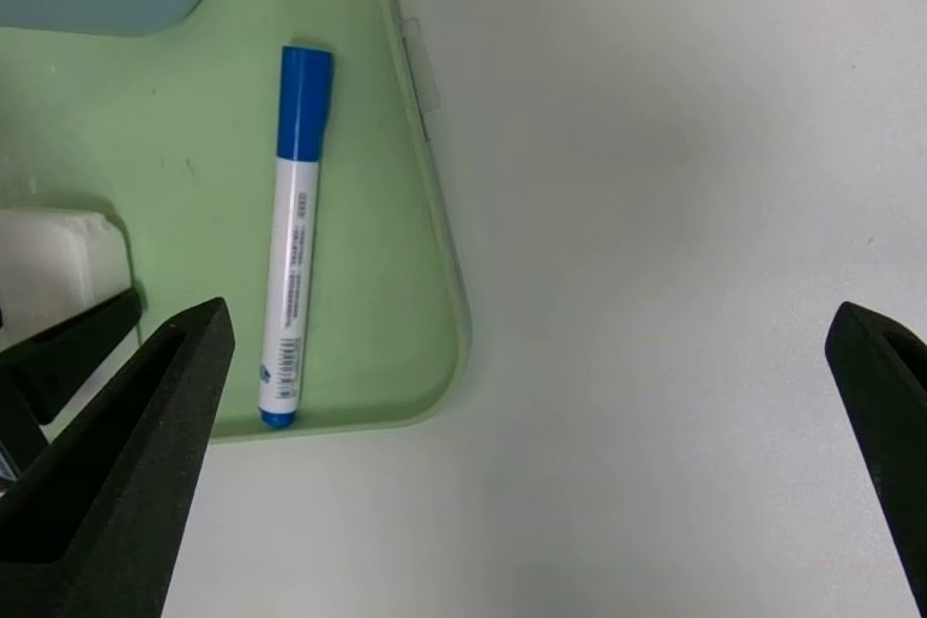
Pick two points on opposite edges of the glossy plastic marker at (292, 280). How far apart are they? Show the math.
Physical size ~ 14.5 cm
Edges: (282, 429), (308, 47)
Apparent size = sqrt((308 - 282)**2 + (429 - 47)**2) = 383 px
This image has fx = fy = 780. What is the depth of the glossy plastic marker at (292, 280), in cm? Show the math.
Depth = focal length * physical size / apparent size = 780 * 14.5 / 383 = 29.5 cm
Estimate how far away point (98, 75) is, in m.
0.320
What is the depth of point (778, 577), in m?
0.266
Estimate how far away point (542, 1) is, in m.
0.247
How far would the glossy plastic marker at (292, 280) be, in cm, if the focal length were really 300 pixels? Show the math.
Depth = focal length * physical size / apparent size = 300 * 14.5 / 383 = 11.4 cm
